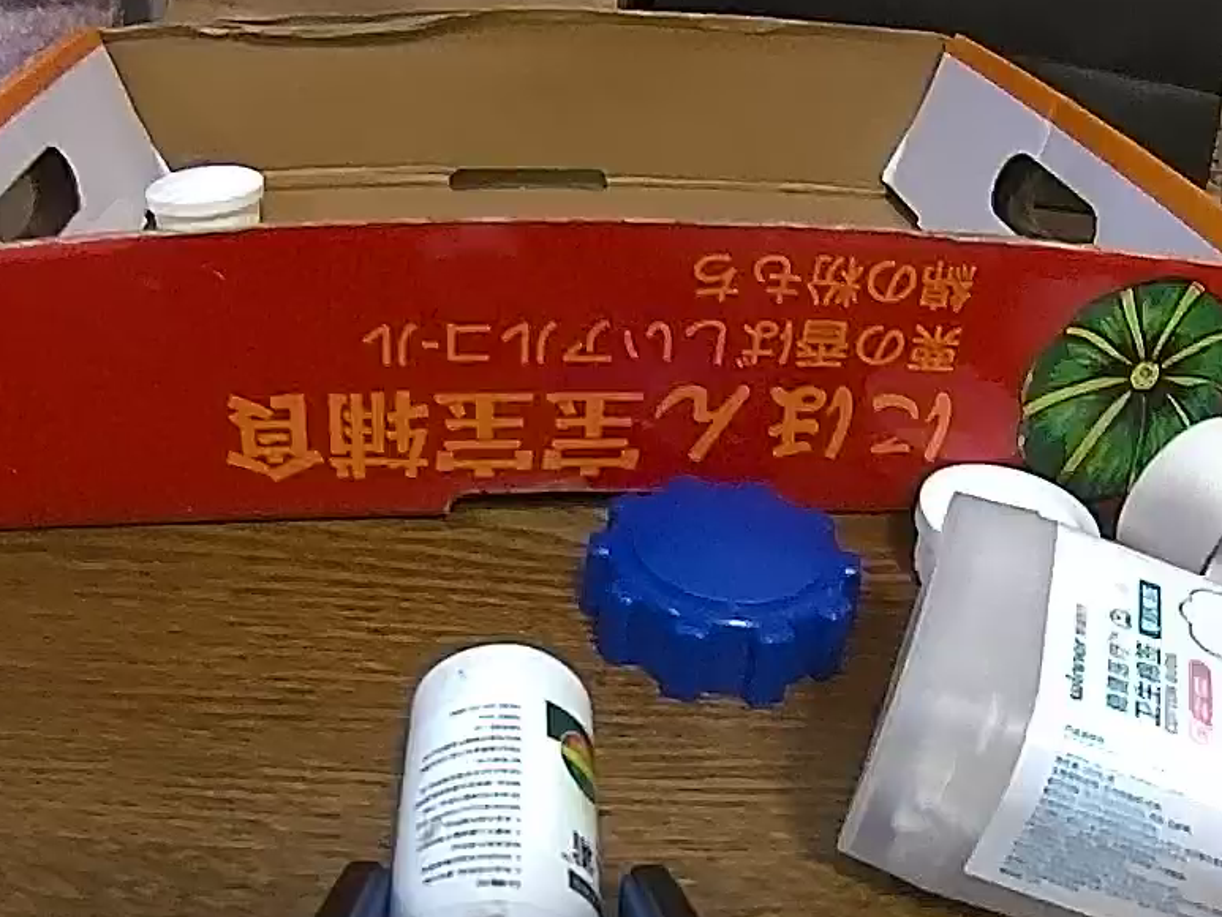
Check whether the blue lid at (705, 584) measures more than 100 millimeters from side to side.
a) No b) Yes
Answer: a
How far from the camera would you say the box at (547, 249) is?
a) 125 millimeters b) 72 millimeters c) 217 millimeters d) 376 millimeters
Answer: c
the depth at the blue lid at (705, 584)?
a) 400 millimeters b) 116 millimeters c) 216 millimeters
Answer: c
